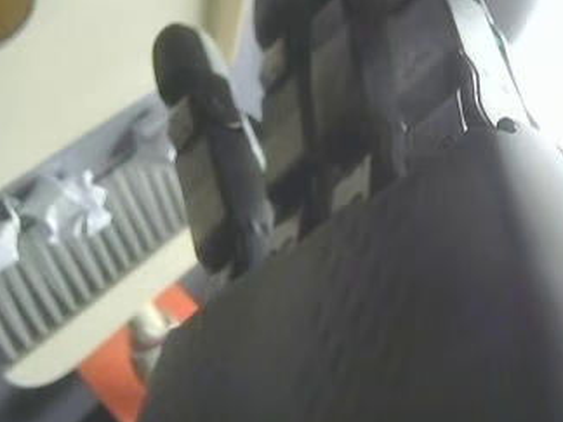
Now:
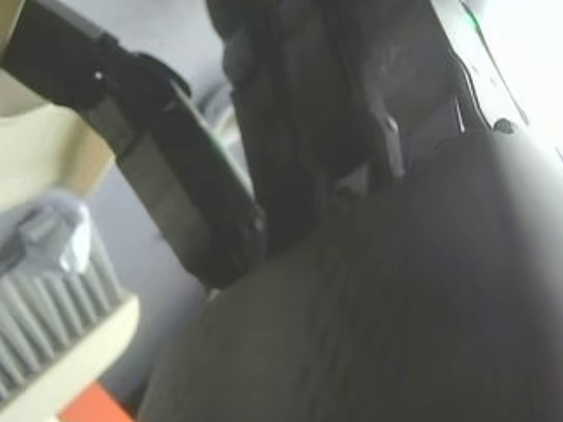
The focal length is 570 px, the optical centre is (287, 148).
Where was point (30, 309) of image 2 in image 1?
[136, 202]
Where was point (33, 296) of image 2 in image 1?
[138, 189]
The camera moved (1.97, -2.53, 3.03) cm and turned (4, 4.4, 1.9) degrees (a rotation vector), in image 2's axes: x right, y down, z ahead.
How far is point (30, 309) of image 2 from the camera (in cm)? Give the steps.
Match in image 1: (136, 202)
Lens distortion: small
With the camera's turn undone = (136, 202) rotated by (-4, -4.4, -1.9) degrees = (89, 250)
Parallax in x = 89 − 30 = 59 px
Pixels from centre = 89 − 287 = -198 px
Depth = (focal length × move right − pixels from centre × move ahead) ÷ parallax = (570 × 1.97 − (-198) × 3.03) ÷ 59 = (1122.9 − (-599.94)) ÷ 59 = 1722.84 ÷ 59 = 29.2 cm
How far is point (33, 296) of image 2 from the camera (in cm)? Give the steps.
Match in image 1: (138, 189)
Lens distortion: small
With the camera's turn undone = (138, 189) rotated by (-4, -4.4, -1.9) degrees = (91, 237)
Parallax in y = 237 − 296 = -59 px
Pixels from centre = 237 − 148 = 89 px
Depth = (focal length × move down − pixels from centre × move ahead) ÷ parallax = (570 × (-2.53) − 89 × 3.03) ÷ (-59) = (-1442.1 − 269.67) ÷ (-59) = -1711.77 ÷ (-59) = 29.0 cm
